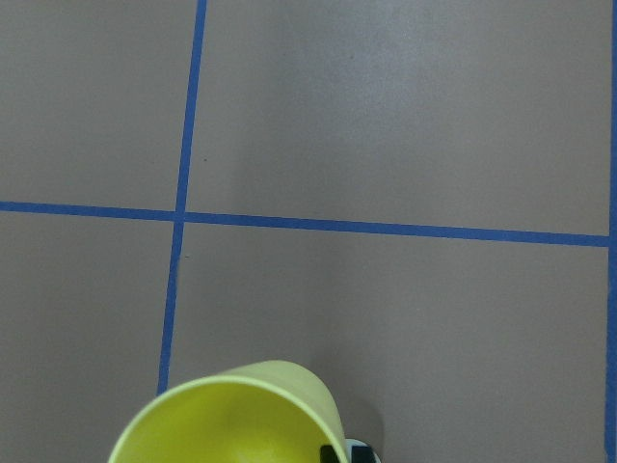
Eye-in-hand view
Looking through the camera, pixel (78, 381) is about 43 cm away.
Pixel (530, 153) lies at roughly 41 cm from the camera.
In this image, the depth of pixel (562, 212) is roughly 40 cm.
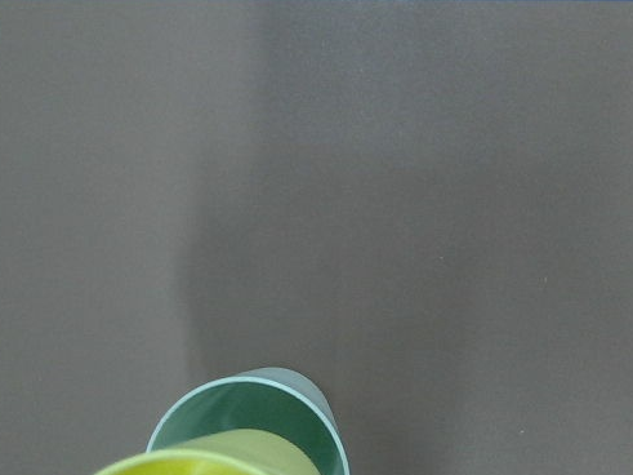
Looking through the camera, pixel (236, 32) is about 31 cm away.
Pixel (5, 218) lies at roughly 31 cm from the camera.
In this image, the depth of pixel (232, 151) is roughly 30 cm.
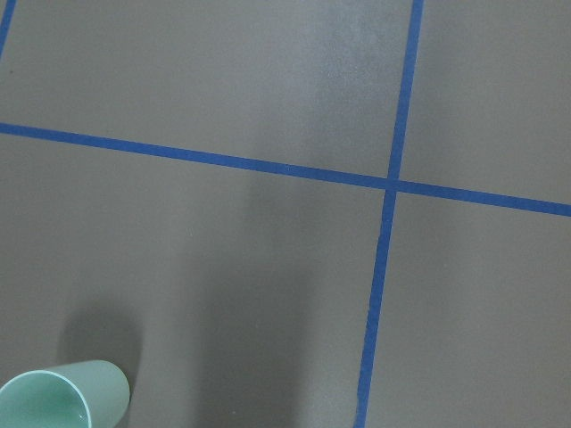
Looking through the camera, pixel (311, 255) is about 36 cm away.
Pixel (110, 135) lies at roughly 39 cm from the camera.
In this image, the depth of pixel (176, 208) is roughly 37 cm.
